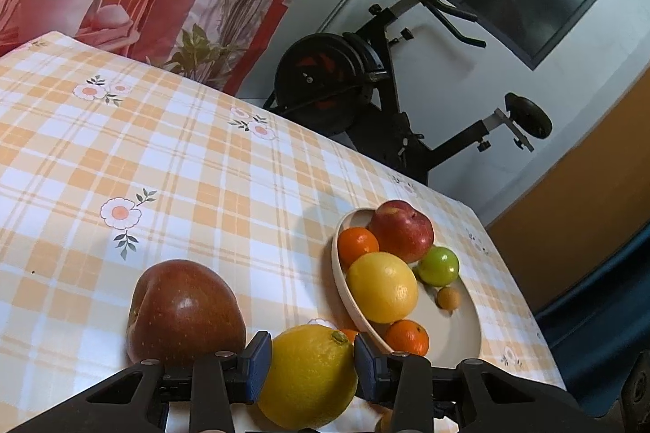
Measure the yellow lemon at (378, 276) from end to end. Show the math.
Physical span ~ 5.8 cm
Opposite edges: (367, 253), (400, 319)
Apparent span = sqrt((400 - 367)**2 + (319 - 253)**2) = 74 px
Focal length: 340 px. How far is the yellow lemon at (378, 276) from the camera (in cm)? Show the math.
Distance from the camera = focal length * physical span / apparent span = 340 * 5.8 / 74 = 26.6 cm
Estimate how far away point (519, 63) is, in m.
1.04
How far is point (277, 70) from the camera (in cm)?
145.9
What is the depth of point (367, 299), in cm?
24.5
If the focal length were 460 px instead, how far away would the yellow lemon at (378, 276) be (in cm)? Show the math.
Distance from the camera = focal length * physical span / apparent span = 460 * 5.8 / 74 = 36.1 cm
